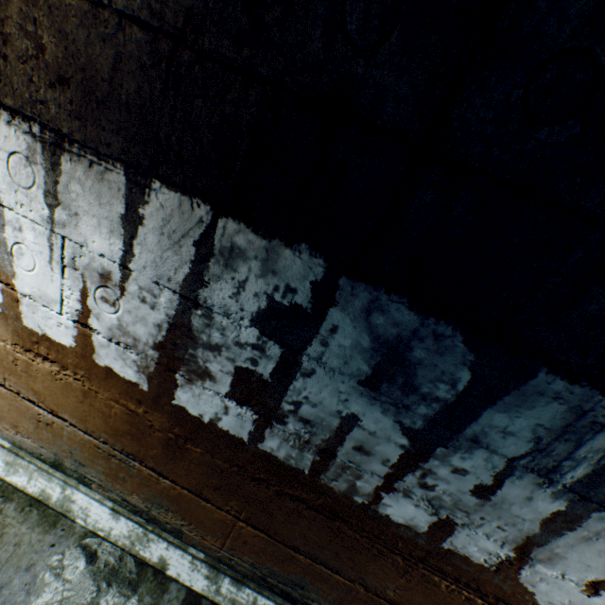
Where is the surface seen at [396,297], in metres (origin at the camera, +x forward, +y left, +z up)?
(0.84, -0.26, 0.01)

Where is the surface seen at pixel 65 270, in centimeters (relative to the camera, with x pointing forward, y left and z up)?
(111, 87, 12)

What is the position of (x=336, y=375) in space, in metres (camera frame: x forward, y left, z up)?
(0.98, -0.11, -0.24)

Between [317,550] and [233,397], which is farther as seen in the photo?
[317,550]

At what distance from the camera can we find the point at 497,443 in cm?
93

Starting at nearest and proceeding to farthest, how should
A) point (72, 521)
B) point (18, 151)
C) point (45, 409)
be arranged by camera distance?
1. point (18, 151)
2. point (45, 409)
3. point (72, 521)

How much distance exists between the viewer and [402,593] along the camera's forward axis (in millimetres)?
1314

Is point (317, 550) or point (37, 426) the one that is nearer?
point (317, 550)

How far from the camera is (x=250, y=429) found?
3.86 feet

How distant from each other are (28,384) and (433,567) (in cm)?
196

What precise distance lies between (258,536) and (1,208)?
1.72 meters

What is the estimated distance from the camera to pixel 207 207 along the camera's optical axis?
88cm

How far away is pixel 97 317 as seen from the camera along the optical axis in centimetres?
116

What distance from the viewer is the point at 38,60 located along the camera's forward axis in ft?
2.76

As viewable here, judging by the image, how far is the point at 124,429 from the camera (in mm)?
1386

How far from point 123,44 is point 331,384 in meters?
1.10

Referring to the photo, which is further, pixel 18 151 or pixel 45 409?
pixel 45 409

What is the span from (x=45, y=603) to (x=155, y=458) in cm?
79

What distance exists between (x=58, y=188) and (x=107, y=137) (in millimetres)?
277

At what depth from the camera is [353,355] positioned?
37.1 inches

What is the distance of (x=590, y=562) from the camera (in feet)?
3.29

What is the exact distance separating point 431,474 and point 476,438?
216mm

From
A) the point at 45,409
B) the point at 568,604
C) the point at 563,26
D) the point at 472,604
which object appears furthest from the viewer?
the point at 45,409
